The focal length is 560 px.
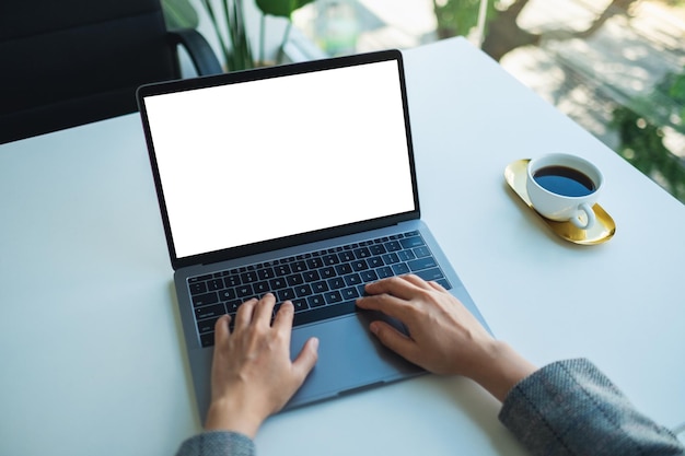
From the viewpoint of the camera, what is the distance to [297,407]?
614 mm

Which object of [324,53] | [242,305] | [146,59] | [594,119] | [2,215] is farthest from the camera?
[324,53]

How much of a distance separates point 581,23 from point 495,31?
0.34m

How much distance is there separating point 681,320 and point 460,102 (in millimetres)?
557

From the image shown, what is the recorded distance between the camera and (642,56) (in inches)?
56.3

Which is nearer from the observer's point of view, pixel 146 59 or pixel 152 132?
pixel 152 132

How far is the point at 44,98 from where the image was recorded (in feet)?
3.98

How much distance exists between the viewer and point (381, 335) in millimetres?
667

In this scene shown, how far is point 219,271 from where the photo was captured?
75 cm

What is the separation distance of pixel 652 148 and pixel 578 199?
0.83m

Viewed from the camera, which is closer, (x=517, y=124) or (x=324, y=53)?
(x=517, y=124)

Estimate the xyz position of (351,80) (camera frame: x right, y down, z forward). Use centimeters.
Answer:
(1, -20, 77)

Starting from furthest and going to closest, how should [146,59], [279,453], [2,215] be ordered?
[146,59], [2,215], [279,453]

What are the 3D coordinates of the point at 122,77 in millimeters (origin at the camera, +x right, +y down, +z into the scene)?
(-495, -339, 1259)

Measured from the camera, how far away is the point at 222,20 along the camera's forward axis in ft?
5.99

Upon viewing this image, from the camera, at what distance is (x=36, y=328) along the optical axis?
2.29 ft

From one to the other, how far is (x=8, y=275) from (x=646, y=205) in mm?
949

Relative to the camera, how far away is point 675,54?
4.35 feet

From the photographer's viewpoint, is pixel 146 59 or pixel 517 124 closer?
pixel 517 124

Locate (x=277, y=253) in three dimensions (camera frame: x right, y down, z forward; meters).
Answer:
(-0.09, 0.03, 0.78)

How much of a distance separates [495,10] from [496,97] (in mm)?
850

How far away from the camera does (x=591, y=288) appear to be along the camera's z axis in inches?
30.0

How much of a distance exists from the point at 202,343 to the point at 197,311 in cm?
5
